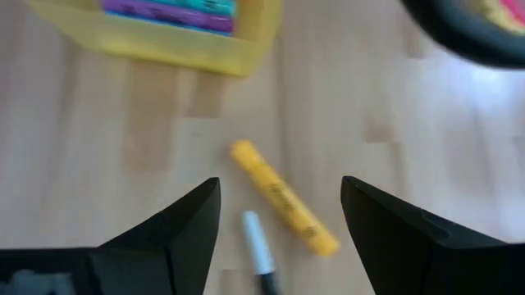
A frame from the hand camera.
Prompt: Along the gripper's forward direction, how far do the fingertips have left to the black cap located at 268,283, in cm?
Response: Roughly 5.9 centimeters.

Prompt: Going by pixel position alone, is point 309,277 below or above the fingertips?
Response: Below.

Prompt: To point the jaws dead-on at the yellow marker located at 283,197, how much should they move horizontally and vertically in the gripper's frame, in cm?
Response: 0.8 centimeters right and 6.1 centimeters down.

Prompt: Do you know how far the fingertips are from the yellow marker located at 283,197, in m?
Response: Roughly 0.114 meters.

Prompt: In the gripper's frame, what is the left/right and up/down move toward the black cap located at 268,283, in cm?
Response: 0.5 centimeters left and 11.6 centimeters down.

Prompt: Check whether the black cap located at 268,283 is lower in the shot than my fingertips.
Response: Yes.

